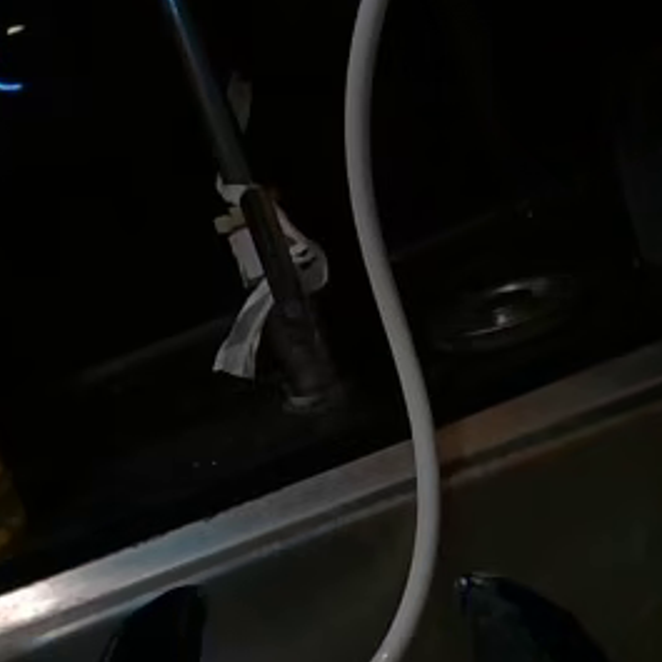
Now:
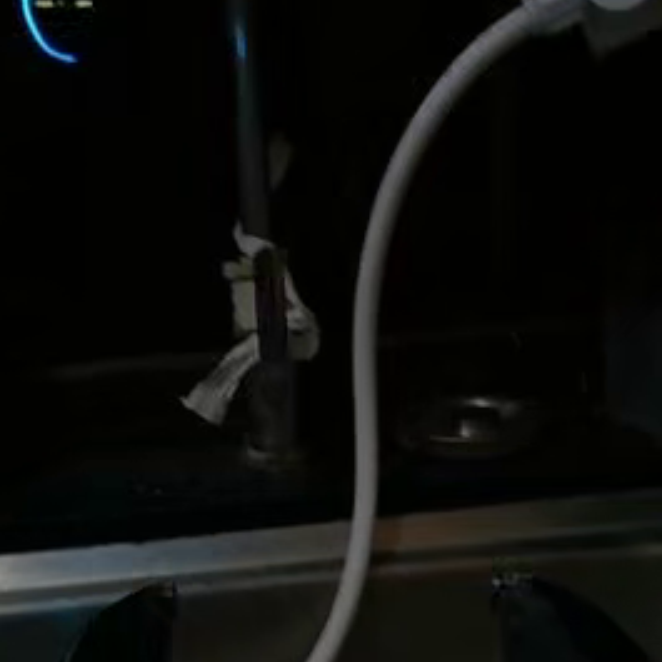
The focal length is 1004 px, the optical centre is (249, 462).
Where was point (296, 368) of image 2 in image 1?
[313, 302]
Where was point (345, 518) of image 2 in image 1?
[405, 438]
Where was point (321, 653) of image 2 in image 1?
[416, 577]
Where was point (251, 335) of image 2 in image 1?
[260, 282]
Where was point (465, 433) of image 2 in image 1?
[503, 320]
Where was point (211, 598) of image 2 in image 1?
[293, 552]
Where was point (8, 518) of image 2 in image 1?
[76, 529]
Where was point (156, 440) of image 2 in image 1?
[199, 417]
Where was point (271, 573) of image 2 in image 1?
[345, 512]
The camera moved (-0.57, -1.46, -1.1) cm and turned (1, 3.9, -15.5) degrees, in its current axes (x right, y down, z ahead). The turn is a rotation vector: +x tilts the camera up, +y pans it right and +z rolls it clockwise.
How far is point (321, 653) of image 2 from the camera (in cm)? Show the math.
Match in image 1: (416, 577)
Lens distortion: small
With the camera's turn undone = (416, 577) rotated by (-1, -3.9, 15.5) degrees = (309, 625)
Parallax in y = 625 - 653 = -28 px
Pixels from centre = 625 - 462 = 163 px
Depth = (focal length · move down - pixels from centre · move ahead) / parallax = (1004 · (-1.46) - 163 · (-1.1)) / (-28) = (-1465.84 - (-179.3)) / (-28) = -1286.54 / (-28) = 45.9 cm
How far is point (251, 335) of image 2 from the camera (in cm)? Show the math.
Match in image 1: (260, 282)
Lens distortion: small
With the camera's turn undone = (260, 282) rotated by (-1, -3.9, 15.5) degrees = (238, 300)
Parallax in y = 300 - 335 = -35 px
Pixels from centre = 300 - 462 = -162 px
Depth = (focal length · move down - pixels from centre · move ahead) / parallax = (1004 · (-1.46) - (-162) · (-1.1)) / (-35) = (-1465.84 - 178.2) / (-35) = -1644.04 / (-35) = 47.0 cm
